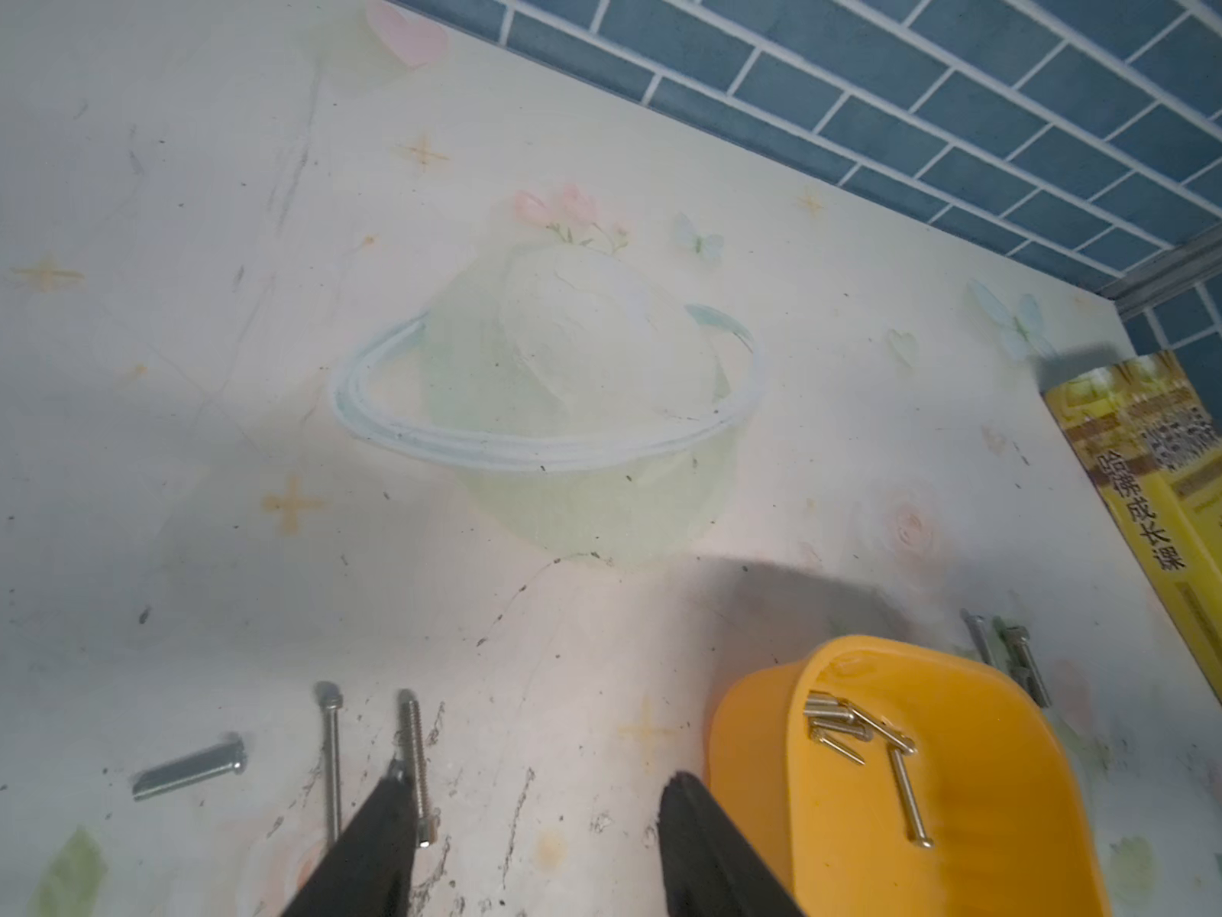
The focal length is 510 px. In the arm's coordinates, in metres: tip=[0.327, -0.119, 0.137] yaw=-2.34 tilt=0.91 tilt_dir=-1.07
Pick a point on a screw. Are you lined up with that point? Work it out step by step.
Screw: at (408, 698)
Going straight down, the gripper lands at: (425, 746)
Error right in the image ≈ -0.008 m
Error up in the image ≈ 0.016 m
Image right, in the arm's axes = (cos(yaw), sin(yaw)) = (cos(-2.34), sin(-2.34)) = (-0.696, -0.718)
Image up, in the arm's axes = (-sin(yaw), cos(yaw)) = (0.718, -0.696)
Move = error right × image right + error up × image up = -0.008 × (-0.696, -0.718) + 0.016 × (0.718, -0.696) = (0.017, -0.005) m
New position = tip + move = (0.327, -0.119) + (0.017, -0.005) = (0.344, -0.124) m
Length of the move = √(0.017² + (-0.005)²) = 0.018 m
Lined up (within 0.02 m)? 0.018 < 0.02, so yes
